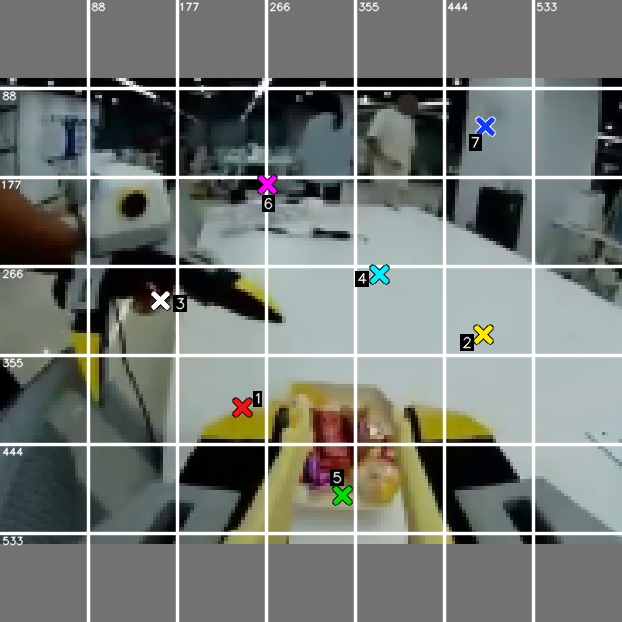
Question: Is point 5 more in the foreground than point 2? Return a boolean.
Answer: true

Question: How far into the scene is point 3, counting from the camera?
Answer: 30.5 cm

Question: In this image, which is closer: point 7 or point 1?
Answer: point 1

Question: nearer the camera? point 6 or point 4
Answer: point 4

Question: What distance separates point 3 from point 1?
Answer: 21.8 cm

